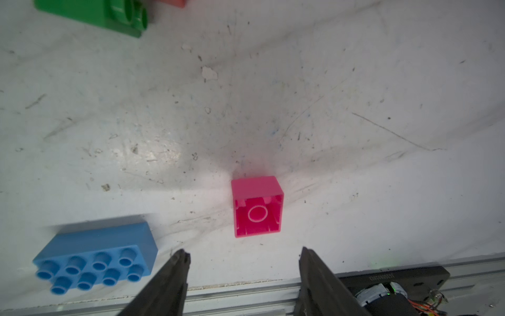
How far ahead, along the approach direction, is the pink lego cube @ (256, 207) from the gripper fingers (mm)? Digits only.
27
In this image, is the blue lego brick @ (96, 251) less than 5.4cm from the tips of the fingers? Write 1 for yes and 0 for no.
0
